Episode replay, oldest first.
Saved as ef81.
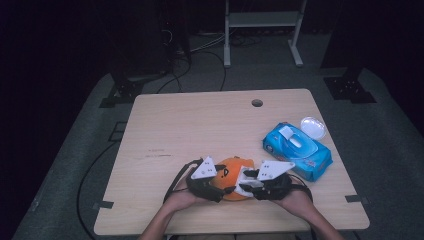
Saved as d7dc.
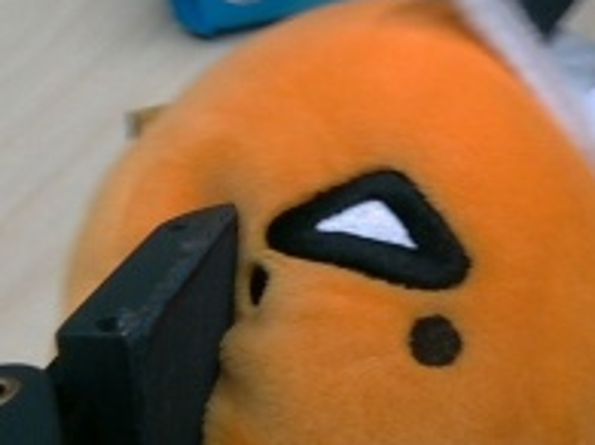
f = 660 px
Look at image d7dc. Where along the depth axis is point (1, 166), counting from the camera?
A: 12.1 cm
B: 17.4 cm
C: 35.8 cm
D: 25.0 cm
D
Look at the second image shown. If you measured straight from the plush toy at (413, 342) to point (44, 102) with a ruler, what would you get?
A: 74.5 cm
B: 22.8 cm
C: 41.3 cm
B
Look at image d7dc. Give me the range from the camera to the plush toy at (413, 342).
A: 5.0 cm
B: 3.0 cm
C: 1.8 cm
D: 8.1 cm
D
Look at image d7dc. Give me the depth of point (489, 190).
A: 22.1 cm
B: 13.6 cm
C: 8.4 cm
C
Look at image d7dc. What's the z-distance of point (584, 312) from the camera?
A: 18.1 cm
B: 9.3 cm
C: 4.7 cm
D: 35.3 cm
B
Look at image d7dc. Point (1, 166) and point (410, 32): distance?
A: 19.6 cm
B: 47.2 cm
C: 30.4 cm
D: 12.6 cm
A
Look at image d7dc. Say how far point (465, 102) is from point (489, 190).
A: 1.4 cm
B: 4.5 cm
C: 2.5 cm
A
